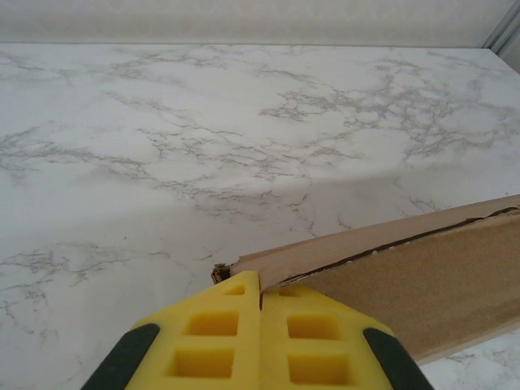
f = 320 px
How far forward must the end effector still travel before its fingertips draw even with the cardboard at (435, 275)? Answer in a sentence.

The approach-axis offset between the TCP and the cardboard at (435, 275) is 1.2 inches.

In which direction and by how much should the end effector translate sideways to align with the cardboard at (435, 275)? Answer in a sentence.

Laterally, the cardboard at (435, 275) lies away from the gripper tips by 2.8 inches right.

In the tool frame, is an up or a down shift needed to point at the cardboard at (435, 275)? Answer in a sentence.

To aim directly at the cardboard at (435, 275), the end effector must shift, in its own frame, down.

